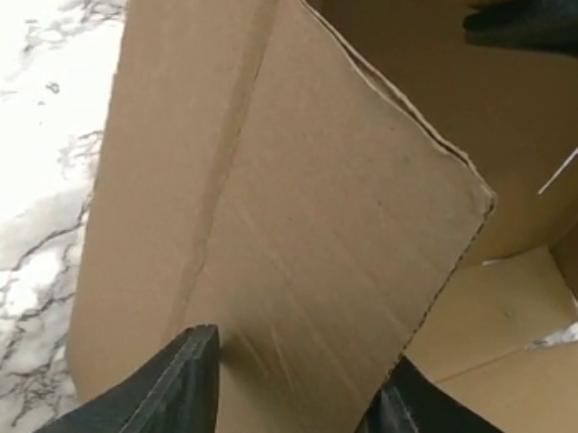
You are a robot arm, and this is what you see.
(1) Is pixel (448, 125) nearer to the camera than pixel (264, 397), or the other way round?
Solution: Pixel (264, 397)
(2) Is pixel (204, 265) nearer to the camera than pixel (90, 5), or the other way round?
Solution: Pixel (204, 265)
(3) Is pixel (462, 172) nearer to the camera than pixel (204, 0), or the other way round?
Solution: Pixel (462, 172)
(4) Could you estimate how far pixel (290, 273) is from the camera?
Solution: 12.5 cm
